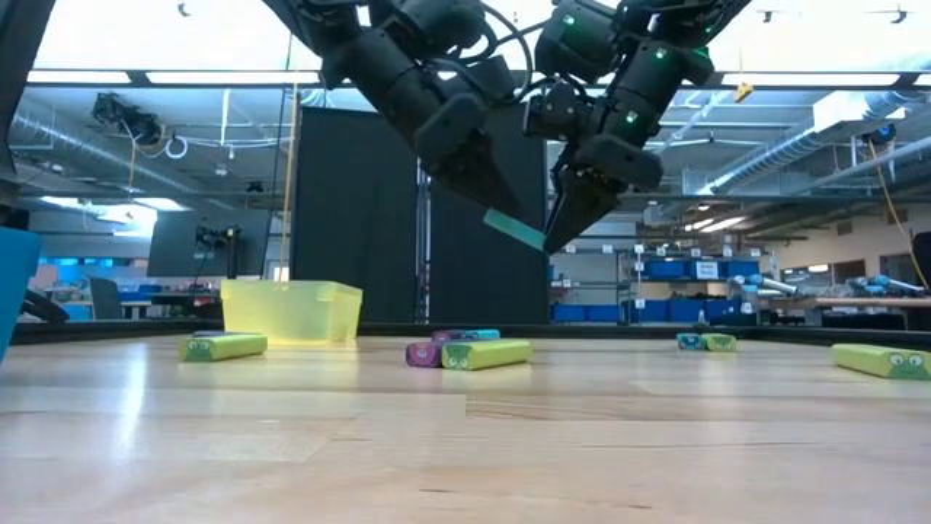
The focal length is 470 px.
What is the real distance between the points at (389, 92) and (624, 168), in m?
0.21
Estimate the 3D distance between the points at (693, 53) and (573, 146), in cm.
12.5
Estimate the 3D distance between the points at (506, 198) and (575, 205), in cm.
6.3
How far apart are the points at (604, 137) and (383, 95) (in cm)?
19.3
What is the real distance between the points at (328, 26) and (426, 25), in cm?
8.5
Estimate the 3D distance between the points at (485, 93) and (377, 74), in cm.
9.4
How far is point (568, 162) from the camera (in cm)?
46.9
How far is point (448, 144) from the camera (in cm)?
34.7
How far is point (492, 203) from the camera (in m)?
0.41
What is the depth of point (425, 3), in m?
0.42
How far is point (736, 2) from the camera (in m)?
0.41
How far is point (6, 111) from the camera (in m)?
0.40
